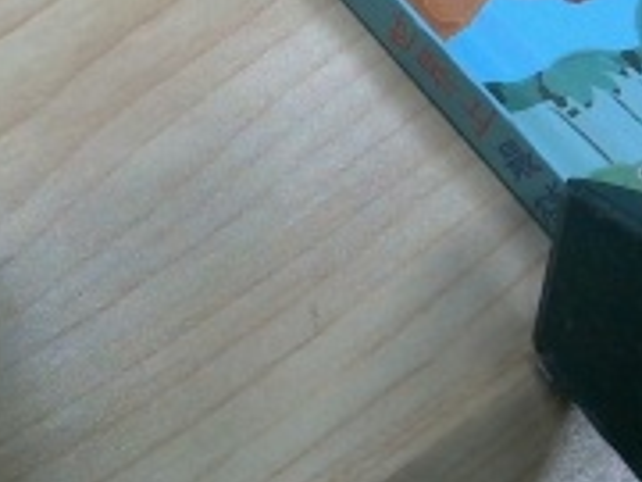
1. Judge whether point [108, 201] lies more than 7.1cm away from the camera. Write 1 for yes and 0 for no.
1
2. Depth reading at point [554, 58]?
13.3cm
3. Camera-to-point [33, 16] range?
12.0cm
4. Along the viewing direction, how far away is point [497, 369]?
11.0cm
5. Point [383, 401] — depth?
10.5cm
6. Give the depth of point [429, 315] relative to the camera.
11.2cm
